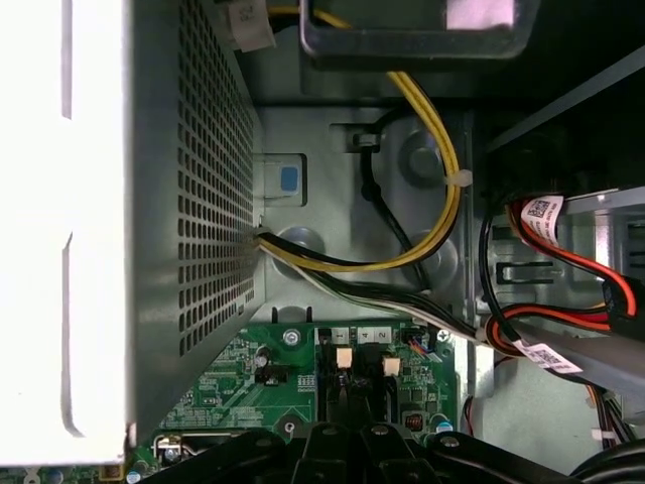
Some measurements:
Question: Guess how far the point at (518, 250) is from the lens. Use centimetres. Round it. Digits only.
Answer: 20

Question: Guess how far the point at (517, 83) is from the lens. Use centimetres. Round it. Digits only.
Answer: 17

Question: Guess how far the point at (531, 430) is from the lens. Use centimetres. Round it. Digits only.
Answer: 21

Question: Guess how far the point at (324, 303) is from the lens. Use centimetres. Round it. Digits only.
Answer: 20

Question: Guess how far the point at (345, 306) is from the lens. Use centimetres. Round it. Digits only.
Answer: 20

